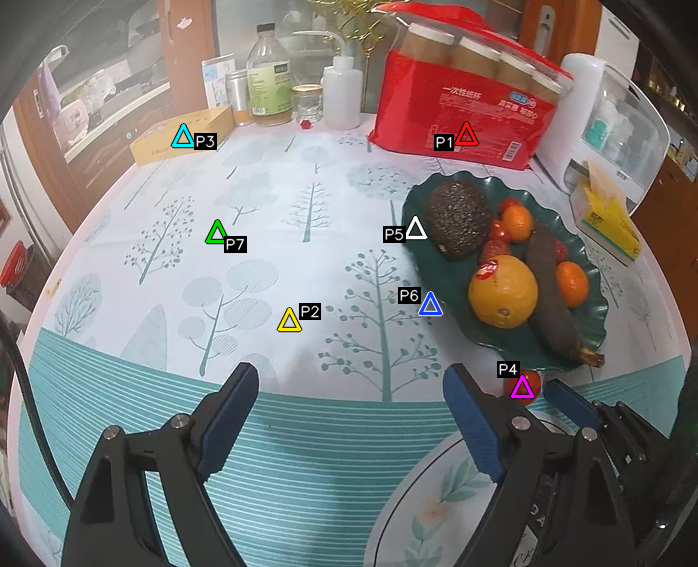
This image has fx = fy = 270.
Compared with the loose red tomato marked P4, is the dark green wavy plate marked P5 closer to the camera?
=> no
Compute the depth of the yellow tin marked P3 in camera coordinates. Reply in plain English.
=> From the viewpoint of this photo, the yellow tin marked P3 is 0.314 metres away.
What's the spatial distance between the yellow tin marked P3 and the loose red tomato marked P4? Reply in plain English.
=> The distance separating the yellow tin marked P3 and the loose red tomato marked P4 is roughly 0.523 metres.
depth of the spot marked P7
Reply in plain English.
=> In this image, the depth of the spot marked P7 is roughly 0.237 metres.
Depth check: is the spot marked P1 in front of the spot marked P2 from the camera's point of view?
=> no
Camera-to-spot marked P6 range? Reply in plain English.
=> The camera's distance to the spot marked P6 comes out to 0.204 metres.
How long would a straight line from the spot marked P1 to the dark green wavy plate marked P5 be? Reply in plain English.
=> As the crow flies, the spot marked P1 to the dark green wavy plate marked P5 is 0.216 metres.
